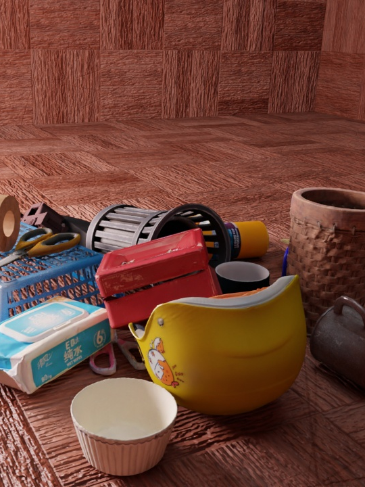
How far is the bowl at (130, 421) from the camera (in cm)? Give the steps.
Endpoints: (70, 415), (176, 415)
Actual span ≈ 11.6 cm
Apparent span = 176 - 70 = 106 px
Focal length ≈ 620 px
Distance = focal length × actual span / apparent span = 620 × 11.6 / 106 = 67.8 cm
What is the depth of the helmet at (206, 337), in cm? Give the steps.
Endpoints: (146, 369), (307, 335)
Actual span ≈ 20.2 cm
Apparent span = √((307 - 146)² + (369 - 335)²) = 165 px
Distance = focal length × actual span / apparent span = 620 × 20.2 / 165 = 75.9 cm
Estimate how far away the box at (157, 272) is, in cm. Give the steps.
Endpoints: (100, 294), (209, 258)
Actual span ≈ 16.1 cm
Apparent span = √((209 - 100)² + (294 - 258)²) = 115 px
Distance = focal length × actual span / apparent span = 620 × 16.1 / 115 = 86.8 cm
